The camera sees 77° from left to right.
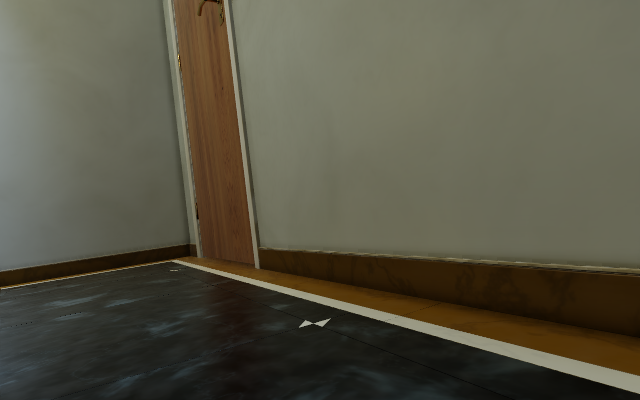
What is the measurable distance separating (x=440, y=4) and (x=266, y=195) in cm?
83.1

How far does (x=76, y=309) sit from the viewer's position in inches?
41.45

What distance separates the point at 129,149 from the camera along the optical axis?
222.9 centimetres

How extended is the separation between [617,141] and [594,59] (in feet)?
0.33

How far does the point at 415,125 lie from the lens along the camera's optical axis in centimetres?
72.2

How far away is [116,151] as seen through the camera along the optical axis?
7.203ft

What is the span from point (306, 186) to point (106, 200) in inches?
60.40

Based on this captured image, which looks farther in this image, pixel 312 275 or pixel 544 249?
pixel 312 275

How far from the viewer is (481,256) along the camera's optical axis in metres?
0.63

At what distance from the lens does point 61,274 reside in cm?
201.5

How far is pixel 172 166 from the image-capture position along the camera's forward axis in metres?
2.34

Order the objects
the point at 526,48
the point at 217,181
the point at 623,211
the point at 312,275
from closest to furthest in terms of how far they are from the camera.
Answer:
the point at 623,211 < the point at 526,48 < the point at 312,275 < the point at 217,181

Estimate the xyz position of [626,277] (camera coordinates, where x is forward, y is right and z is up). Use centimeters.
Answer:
(45.0, 34.3, -8.7)

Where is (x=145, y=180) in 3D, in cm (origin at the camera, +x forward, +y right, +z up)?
(225.8, -97.9, 10.9)

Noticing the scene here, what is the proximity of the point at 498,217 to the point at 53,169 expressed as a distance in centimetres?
217.8

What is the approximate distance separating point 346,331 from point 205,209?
154.7cm

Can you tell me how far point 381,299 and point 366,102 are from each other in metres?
0.40

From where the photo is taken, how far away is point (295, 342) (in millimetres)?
574

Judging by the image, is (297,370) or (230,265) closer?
(297,370)

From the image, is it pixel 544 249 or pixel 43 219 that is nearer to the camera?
pixel 544 249

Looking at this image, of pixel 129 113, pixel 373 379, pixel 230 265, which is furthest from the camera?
pixel 129 113

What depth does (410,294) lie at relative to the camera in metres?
0.76

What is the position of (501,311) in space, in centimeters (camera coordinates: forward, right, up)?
(59.2, 26.7, -16.4)
